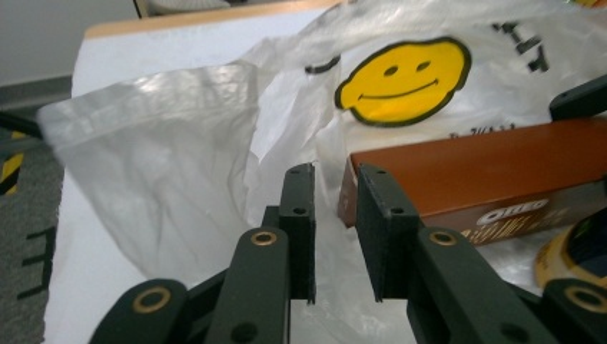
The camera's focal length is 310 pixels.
point [196, 162] distance from viewpoint: 9 inches.
point [239, 317] depth: 2 inches.
range point [402, 326] to point [120, 241]: 7 inches.
point [402, 326] depth from viewpoint: 6 inches.
sensor-to-point [17, 184] distance: 38 inches.
estimated depth of point [120, 241]: 7 inches.
farther from camera (point [155, 148] vs point [136, 257]): Point [155, 148].
